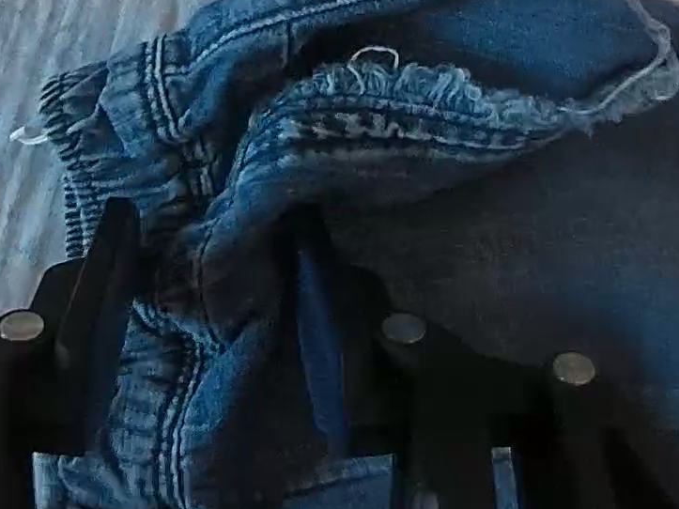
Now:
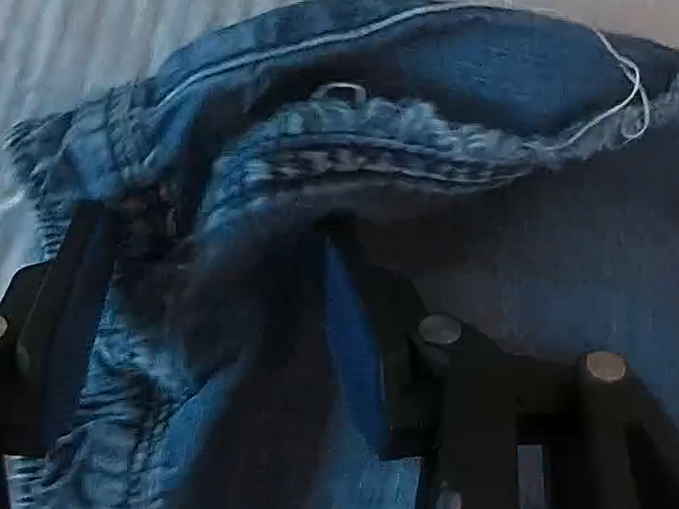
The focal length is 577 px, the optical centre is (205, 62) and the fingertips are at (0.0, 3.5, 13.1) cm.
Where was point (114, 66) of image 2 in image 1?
[143, 8]
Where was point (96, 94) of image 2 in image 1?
[129, 46]
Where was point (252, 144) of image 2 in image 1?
[285, 103]
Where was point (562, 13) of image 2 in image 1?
out of view
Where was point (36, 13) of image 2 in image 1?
out of view
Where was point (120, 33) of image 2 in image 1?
out of view
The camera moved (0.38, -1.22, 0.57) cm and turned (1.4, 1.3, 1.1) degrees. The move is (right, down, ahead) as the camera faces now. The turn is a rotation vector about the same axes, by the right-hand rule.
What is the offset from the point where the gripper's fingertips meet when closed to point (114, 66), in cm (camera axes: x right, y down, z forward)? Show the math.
Match in image 1: (143, 8)
Lens distortion: small
With the camera's turn undone = (143, 8) rotated by (-1.4, -1.3, -1.1) degrees = (129, 23)
Parallax in y = 23 - 66 = -43 px
Pixels from centre = 23 - 62 = -39 px
Depth = (focal length · move down - pixels from centre · move ahead) / parallax = (577 · (-1.22) - (-39) · 0.57) / (-43) = (-703.94 - (-22.23)) / (-43) = -681.71 / (-43) = 15.9 cm
Right of the camera = (x - centre x) · depth / focal length = (114 - 205) · 15.9 / 577 = -2.5 cm
Down from the camera = (y - centre y) · depth / focal length = (66 - 62) · 15.9 / 577 = 0.1 cm
From the fingertips = (right, down, depth) - fingertips = (-2.5, 0.1, 15.9) - (0.0, 3.5, 13.1) = (-2.5, -3.4, 2.8) cm
Would the fingertips close on that exact spot? no
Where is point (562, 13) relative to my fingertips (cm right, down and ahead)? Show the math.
Match in image 1: out of view, so can't triangulate
Depth by eye ≈ 16.9 cm
Right of the camera ≈ 12.1 cm
Down from the camera ≈ -1.7 cm
From the fingertips = (right, down, depth) - fingertips = (12.1, -1.7, 16.9) - (0.0, 3.5, 13.1) = (12.1, -5.2, 3.8) cm
Would the fingertips close on that exact spot? no
